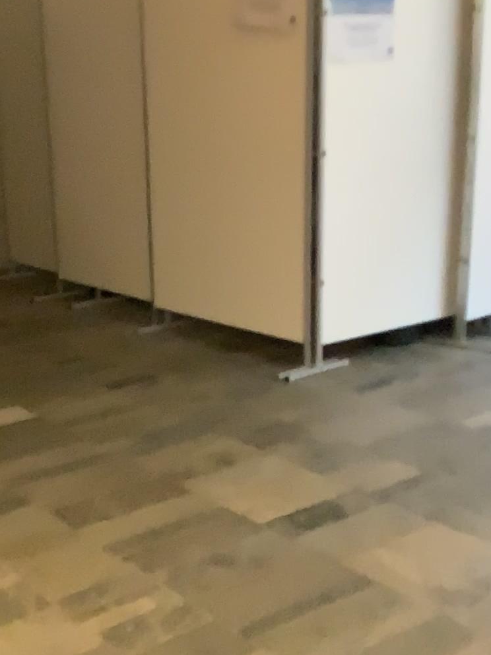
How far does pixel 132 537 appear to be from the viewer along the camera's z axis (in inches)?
132

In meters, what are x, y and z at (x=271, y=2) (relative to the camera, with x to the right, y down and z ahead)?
(0.12, -1.48, 4.90)

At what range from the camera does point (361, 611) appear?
2857 mm

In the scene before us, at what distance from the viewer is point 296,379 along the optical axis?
493cm

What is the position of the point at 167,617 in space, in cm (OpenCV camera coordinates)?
(-21, 80, 284)

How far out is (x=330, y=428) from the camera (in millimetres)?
4288

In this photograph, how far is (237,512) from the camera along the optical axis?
11.6 feet

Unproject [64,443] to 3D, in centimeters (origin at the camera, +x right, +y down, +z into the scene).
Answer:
(-73, 47, 418)

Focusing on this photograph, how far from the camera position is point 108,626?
279 cm

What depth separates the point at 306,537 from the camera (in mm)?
3321

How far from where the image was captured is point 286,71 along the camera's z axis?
493 centimetres

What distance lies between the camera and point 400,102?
513cm
